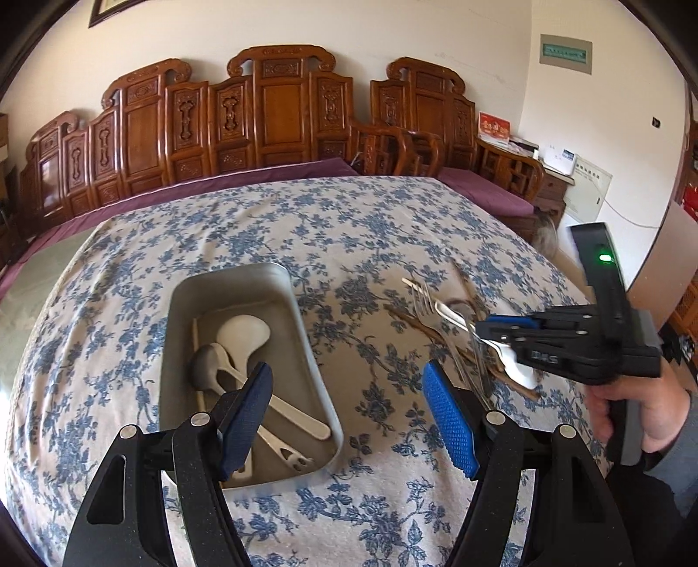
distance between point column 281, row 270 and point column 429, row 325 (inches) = 6.8
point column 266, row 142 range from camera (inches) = 42.2
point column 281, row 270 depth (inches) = 10.6
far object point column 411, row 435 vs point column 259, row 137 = point column 259, row 137
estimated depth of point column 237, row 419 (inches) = 3.0
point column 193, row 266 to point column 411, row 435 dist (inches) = 13.8
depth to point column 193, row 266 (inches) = 13.4
